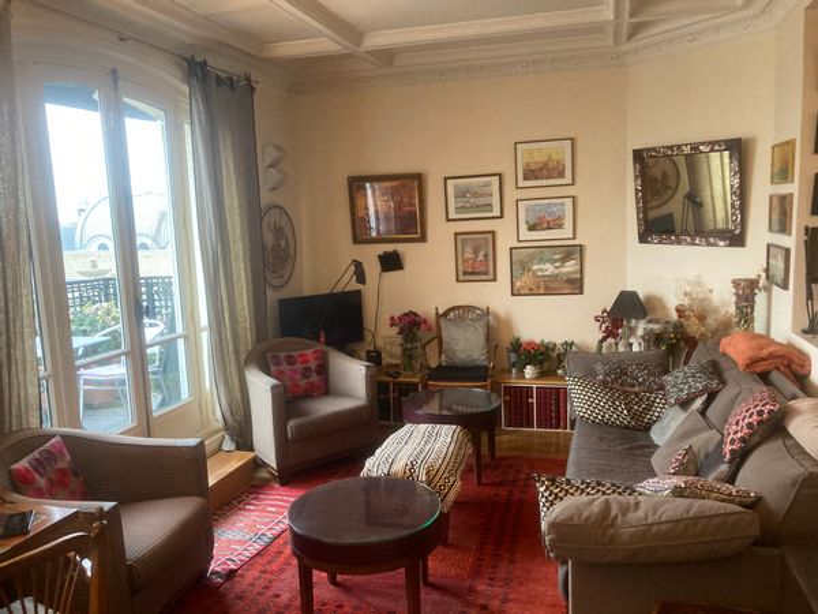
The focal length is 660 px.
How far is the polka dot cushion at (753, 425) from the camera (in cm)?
291.3
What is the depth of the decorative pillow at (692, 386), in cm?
371.2
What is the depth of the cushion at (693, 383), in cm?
371.2
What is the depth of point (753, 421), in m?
2.848
